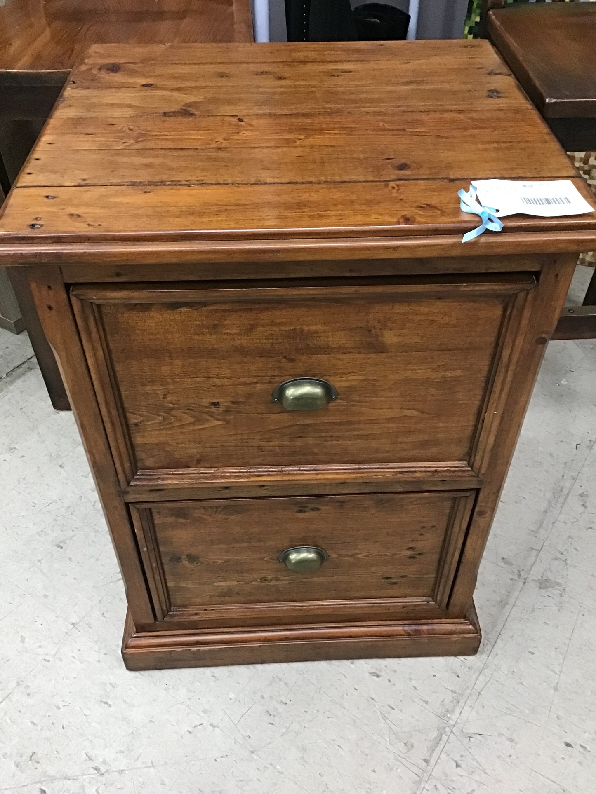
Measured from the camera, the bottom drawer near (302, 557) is 127.7 centimeters away.
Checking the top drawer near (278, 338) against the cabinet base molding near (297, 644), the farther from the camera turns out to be the cabinet base molding.
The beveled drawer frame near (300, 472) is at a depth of 117.0 centimeters.
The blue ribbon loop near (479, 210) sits 98.4 centimeters from the camera.
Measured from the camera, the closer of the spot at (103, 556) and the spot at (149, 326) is the spot at (149, 326).
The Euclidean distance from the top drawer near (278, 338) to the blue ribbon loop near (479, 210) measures 24.0 centimeters.
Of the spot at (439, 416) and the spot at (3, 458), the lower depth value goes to the spot at (439, 416).
